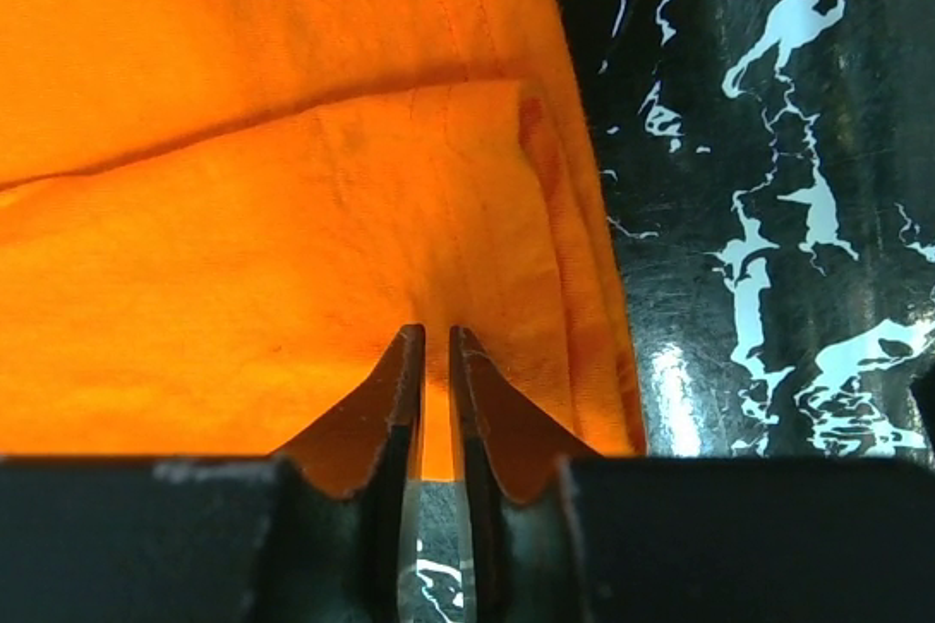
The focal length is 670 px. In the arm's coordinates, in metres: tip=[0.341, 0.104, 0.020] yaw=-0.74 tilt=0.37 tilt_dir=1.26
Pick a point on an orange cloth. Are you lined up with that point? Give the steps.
Orange cloth: at (235, 112)
Where the gripper would land: (441, 317)
Offset right in the picture: about -0.043 m
Offset up in the picture: about 0.047 m
Picture right, in the arm's axes = (cos(yaw), sin(yaw)) = (cos(-0.74), sin(-0.74)) = (0.738, -0.674)
Picture up, in the arm's axes = (-sin(yaw), cos(yaw)) = (0.674, 0.738)
Move = offset right * picture right + offset up * picture up = -0.043 * (0.738, -0.674) + 0.047 * (0.674, 0.738) = (0.000, 0.064) m
New position = tip + move = (0.341, 0.104) + (0.000, 0.064) = (0.341, 0.168) m
Length of the move = sqrt(0.000^2 + 0.064^2) = 0.064 m
Lined up (within 0.02 m)? 0.064 >= 0.02, so no
